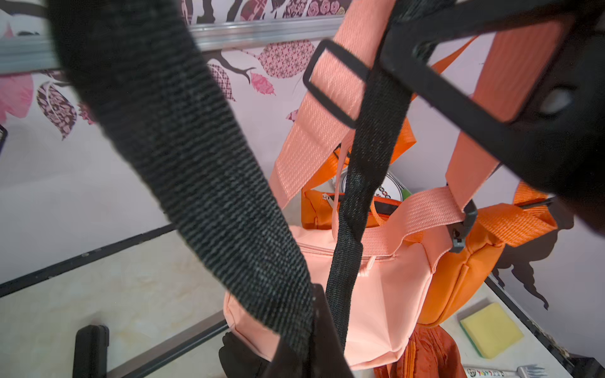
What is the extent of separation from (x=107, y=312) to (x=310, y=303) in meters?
0.59

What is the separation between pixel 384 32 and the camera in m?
0.10

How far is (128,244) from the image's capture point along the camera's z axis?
53.7cm

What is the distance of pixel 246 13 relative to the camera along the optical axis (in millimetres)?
370

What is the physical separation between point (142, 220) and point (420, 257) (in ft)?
2.06

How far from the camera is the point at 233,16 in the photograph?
36.4 cm

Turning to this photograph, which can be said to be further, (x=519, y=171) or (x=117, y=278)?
(x=117, y=278)

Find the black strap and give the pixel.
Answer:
(196,164)

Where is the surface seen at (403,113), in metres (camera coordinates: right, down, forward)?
(0.050, -0.032, 0.107)

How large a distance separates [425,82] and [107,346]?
629mm

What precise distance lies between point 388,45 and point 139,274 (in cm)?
63.3

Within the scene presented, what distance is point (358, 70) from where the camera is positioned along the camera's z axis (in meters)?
0.12

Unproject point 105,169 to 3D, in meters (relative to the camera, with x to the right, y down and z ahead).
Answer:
(-0.400, -0.022, 0.423)

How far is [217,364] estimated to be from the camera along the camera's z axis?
40.9 centimetres

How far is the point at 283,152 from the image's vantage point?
0.19 meters

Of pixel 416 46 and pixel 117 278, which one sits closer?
pixel 416 46

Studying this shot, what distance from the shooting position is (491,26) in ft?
0.25

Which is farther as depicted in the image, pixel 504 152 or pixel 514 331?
pixel 514 331
